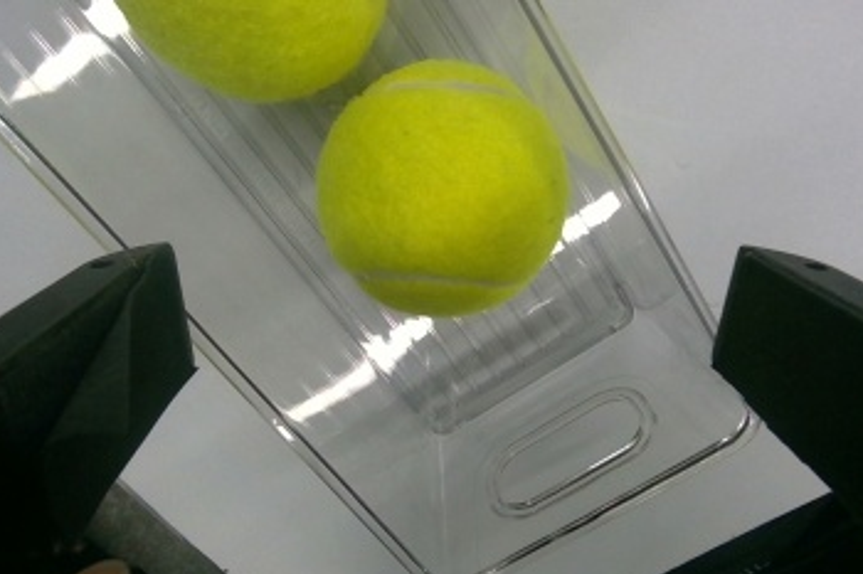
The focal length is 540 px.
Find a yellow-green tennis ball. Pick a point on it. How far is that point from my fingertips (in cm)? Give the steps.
Where the fingertips would meet: pixel (453, 272), depth ~ 10.8 cm
Yellow-green tennis ball: pixel (267, 50), depth ~ 11.3 cm
Forward = object depth - fingertip depth = 11.3 - 10.8 = 0.5 cm
Right of the fingertips ~ -3.9 cm
Down from the fingertips ~ -4.8 cm
Straight-line distance = sqrt(forward**2 + right**2 + down**2) = sqrt(0.5**2 + (-3.9)**2 + (-4.8)**2) = 6.2 cm
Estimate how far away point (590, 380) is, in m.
0.197
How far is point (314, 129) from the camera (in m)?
0.173
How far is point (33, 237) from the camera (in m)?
0.182
